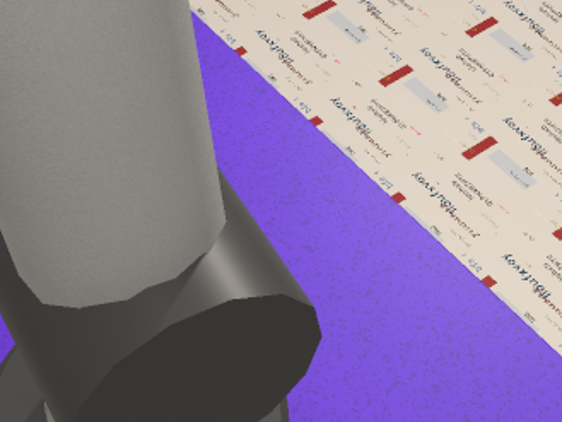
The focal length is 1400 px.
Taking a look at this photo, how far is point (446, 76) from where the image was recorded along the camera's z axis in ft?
6.917

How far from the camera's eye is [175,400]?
511mm

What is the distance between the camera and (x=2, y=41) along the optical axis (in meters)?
0.370

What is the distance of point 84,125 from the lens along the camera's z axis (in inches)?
15.81

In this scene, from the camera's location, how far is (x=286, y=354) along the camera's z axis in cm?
52.8

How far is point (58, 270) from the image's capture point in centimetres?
46.9

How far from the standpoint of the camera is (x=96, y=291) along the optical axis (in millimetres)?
476
